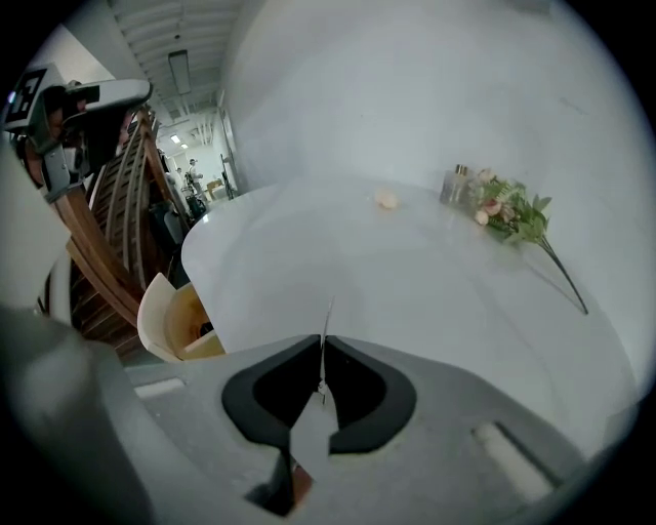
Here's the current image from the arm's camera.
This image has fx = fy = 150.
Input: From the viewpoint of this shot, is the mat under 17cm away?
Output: I'd need a view that shows the mat, and this one doesn't.
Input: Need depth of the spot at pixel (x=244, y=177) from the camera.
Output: 232.0cm from the camera.
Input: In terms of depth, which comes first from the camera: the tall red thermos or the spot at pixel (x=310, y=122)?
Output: I can't tell, because I don't see any tall red thermos.
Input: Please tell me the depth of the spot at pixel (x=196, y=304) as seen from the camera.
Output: Its depth is about 38.0cm.
